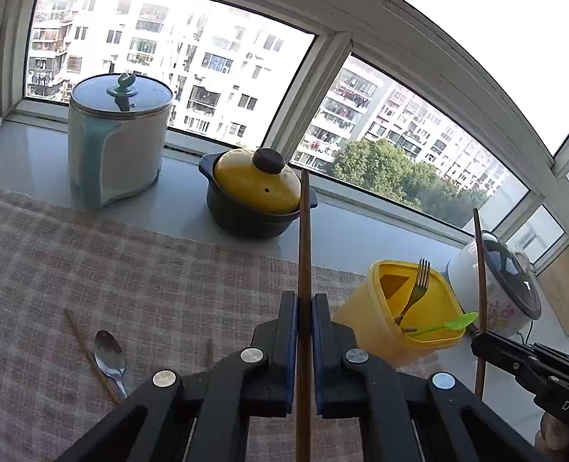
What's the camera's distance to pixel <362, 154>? 62.4 centimetres
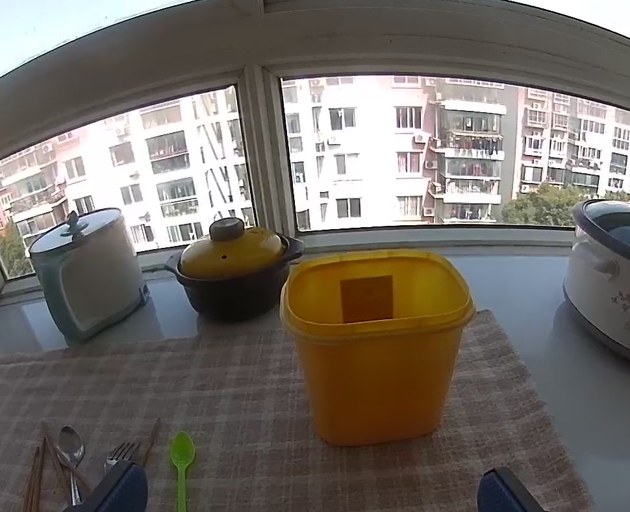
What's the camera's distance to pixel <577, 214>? 45.4 centimetres
